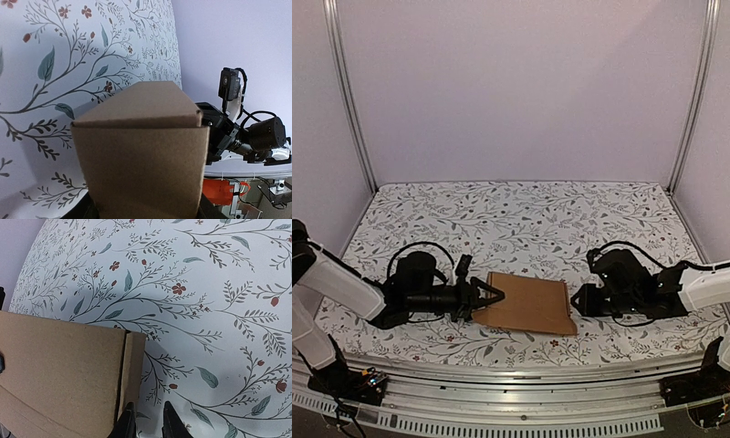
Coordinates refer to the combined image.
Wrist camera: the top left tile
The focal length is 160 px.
| camera range to the point at <41, 129> (centimeters) | 10.4 |
| far object the point at <42, 11> vs the cardboard seen at <141, 155> | point at <42, 11> |
| distance to the point at <183, 75> minus distance to the point at <27, 162> (centimeters) | 60.4 |
| range to the point at <64, 116> (centimeters) | 12.7 |
| distance from the point at <183, 75> to the point at <64, 116> (centimeters) | 63.7 |
| depth of the point at <250, 177> (centimeters) | 63.9 |
